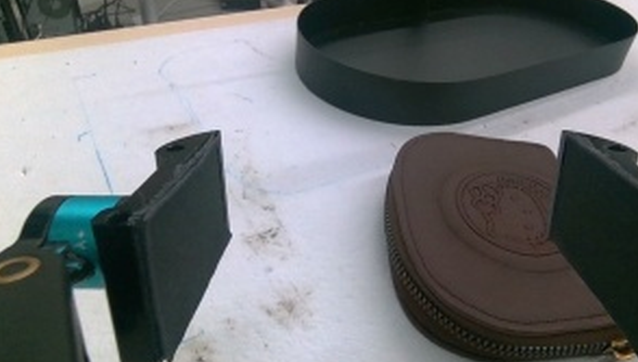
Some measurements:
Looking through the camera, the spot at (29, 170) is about 23.7 cm away.
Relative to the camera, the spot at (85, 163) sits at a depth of 24.3 cm.
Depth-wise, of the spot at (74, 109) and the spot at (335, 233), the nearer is the spot at (335, 233).
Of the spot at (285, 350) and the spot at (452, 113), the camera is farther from the spot at (452, 113).
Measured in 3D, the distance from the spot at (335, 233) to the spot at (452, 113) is 11.8 cm.
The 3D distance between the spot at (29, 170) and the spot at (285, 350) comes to 16.0 cm.
